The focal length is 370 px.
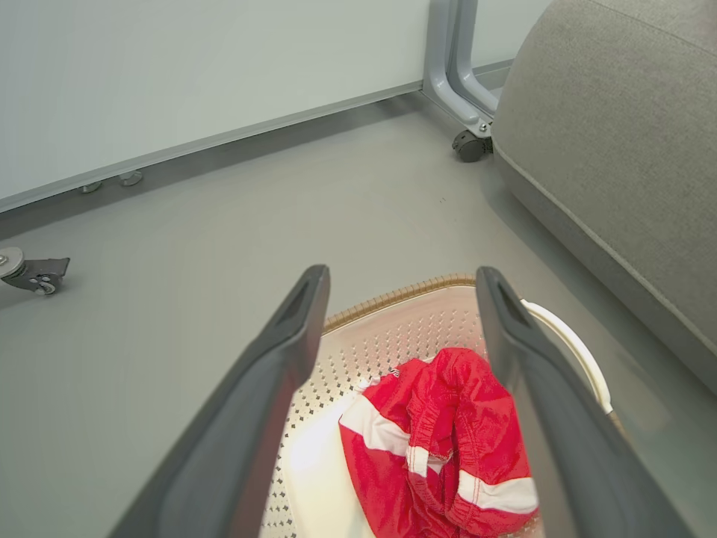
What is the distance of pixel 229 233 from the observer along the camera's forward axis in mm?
595

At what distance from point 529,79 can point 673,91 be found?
0.172m

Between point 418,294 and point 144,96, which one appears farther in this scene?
point 144,96

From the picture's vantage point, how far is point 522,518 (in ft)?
1.002

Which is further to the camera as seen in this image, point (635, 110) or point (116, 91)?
point (116, 91)

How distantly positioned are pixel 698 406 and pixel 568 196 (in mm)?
311

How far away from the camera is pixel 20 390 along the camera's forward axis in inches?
18.27

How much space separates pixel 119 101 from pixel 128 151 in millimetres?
79

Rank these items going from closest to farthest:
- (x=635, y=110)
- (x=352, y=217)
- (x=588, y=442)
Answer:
(x=588, y=442)
(x=635, y=110)
(x=352, y=217)

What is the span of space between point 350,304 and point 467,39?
1.877ft

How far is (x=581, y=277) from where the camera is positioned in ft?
1.719

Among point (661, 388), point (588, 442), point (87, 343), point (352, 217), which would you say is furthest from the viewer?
point (352, 217)

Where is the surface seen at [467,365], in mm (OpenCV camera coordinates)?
(116, 101, 380)

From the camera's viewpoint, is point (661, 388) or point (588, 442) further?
point (661, 388)

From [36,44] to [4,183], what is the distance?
206 mm

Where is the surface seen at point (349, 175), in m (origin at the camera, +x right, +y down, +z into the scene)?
(-0.014, -0.171, 0.667)

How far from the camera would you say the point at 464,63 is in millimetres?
712

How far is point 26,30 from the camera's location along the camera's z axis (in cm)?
41.9

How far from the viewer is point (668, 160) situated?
31.3 centimetres

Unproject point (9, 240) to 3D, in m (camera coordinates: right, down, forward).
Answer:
(-0.550, -0.045, 0.599)

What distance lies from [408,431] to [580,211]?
330 millimetres

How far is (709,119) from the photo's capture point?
278 millimetres

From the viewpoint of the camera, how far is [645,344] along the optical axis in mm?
459
